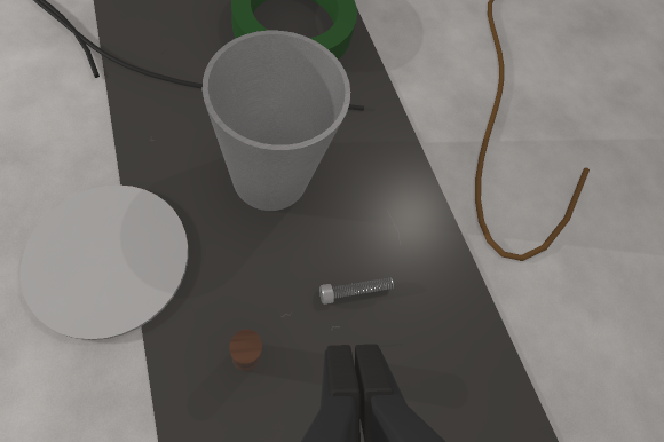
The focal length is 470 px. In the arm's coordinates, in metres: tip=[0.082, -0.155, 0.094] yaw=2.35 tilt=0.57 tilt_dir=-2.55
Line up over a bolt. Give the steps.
Bolt: at (353, 289)
Spot straight below the gripper: (299, 393)
Gap right in the image ≈ 0.036 m
Gap up in the image ≈ 0.062 m
Image right, in the arm's axes = (cos(yaw), sin(yaw)) = (cos(2.35), sin(2.35)) = (-0.703, 0.711)
Image up, in the arm's axes = (-sin(yaw), cos(yaw)) = (-0.711, -0.703)
Move = gap right × image right + gap up × image up = 0.036 × (-0.703, 0.711) + 0.062 × (-0.711, -0.703) = (-0.069, -0.018) m
Goal = tip + move = (0.082, -0.155) + (-0.069, -0.018) = (0.013, -0.173) m
Length of the move = √((-0.069)² + (-0.018)²) = 0.071 m
Already lined up (within 0.02 m)? 0.071 ≥ 0.02, so no
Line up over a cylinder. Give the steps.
Cylinder: at (245, 349)
Spot straight below the gripper: (299, 393)
Gap right in the image ≈ -0.033 m
Gap up in the image ≈ 0.020 m
Image right, in the arm's axes = (cos(yaw), sin(yaw)) = (cos(2.35), sin(2.35)) = (-0.703, 0.711)
Image up, in the arm's axes = (-sin(yaw), cos(yaw)) = (-0.711, -0.703)
Move = gap right × image right + gap up × image up = -0.033 × (-0.703, 0.711) + 0.020 × (-0.711, -0.703) = (0.009, -0.038) m
Goal = tip + move = (0.082, -0.155) + (0.009, -0.038) = (0.091, -0.193) m
Length of the move = √(0.009² + (-0.038)²) = 0.039 m
Already lined up (within 0.02 m)? 0.039 ≥ 0.02, so no
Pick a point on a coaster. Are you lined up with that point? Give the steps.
Coaster: at (104, 262)
Spot straight below the gripper: (299, 393)
Gap right in the image ≈ -0.127 m
Gap up in the image ≈ 0.079 m
Image right, in the arm's axes = (cos(yaw), sin(yaw)) = (cos(2.35), sin(2.35)) = (-0.703, 0.711)
Image up, in the arm's axes = (-sin(yaw), cos(yaw)) = (-0.711, -0.703)
Move = gap right × image right + gap up × image up = -0.127 × (-0.703, 0.711) + 0.079 × (-0.711, -0.703) = (0.033, -0.146) m
Goal = tip + move = (0.082, -0.155) + (0.033, -0.146) = (0.115, -0.301) m
Length of the move = √(0.033² + (-0.146)²) = 0.150 m
Lined up (within 0.02 m)? 0.150 ≥ 0.02, so no
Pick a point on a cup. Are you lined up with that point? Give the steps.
Cup: at (275, 110)
Spot straight below the gripper: (299, 393)
Gap right in the image ≈ -0.019 m
Gap up in the image ≈ 0.178 m
Image right, in the arm's axes = (cos(yaw), sin(yaw)) = (cos(2.35), sin(2.35)) = (-0.703, 0.711)
Image up, in the arm's axes = (-sin(yaw), cos(yaw)) = (-0.711, -0.703)
Move = gap right × image right + gap up × image up = -0.019 × (-0.703, 0.711) + 0.178 × (-0.711, -0.703) = (-0.113, -0.139) m
Goal = tip + move = (0.082, -0.155) + (-0.113, -0.139) = (-0.031, -0.294) m
Length of the move = √((-0.113)² + (-0.139)²) = 0.179 m
Lined up (within 0.02 m)? 0.179 ≥ 0.02, so no
